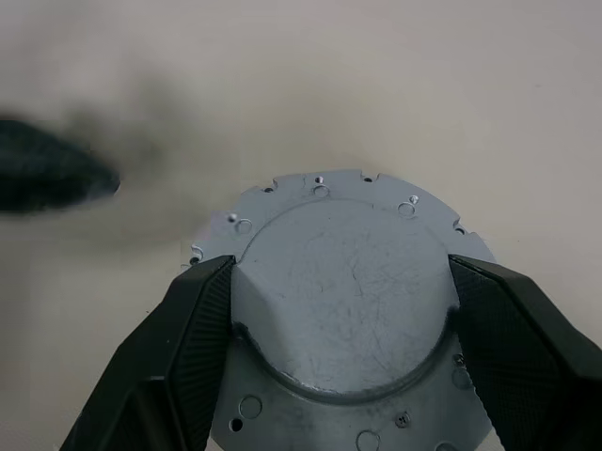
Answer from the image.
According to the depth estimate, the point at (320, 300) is 9 cm from the camera.
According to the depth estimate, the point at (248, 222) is 11 cm from the camera.
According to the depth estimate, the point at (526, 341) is 6 cm from the camera.
